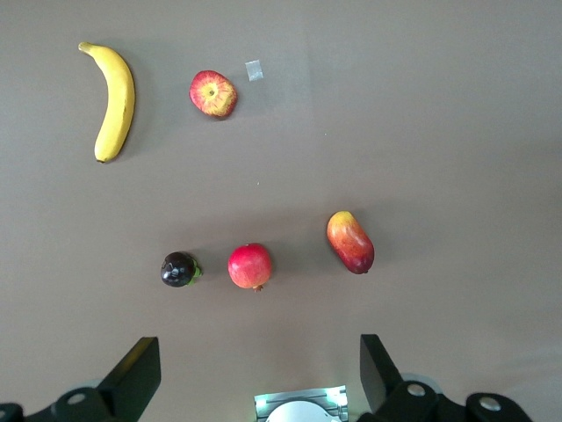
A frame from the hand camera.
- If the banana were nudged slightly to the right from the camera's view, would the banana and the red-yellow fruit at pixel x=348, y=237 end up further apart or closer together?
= closer together
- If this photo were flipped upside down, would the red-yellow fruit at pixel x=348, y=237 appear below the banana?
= no
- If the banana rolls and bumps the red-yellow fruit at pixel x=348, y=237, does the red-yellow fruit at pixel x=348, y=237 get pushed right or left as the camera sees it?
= right
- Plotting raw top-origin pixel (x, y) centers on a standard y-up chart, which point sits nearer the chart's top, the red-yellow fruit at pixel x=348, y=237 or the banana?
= the red-yellow fruit
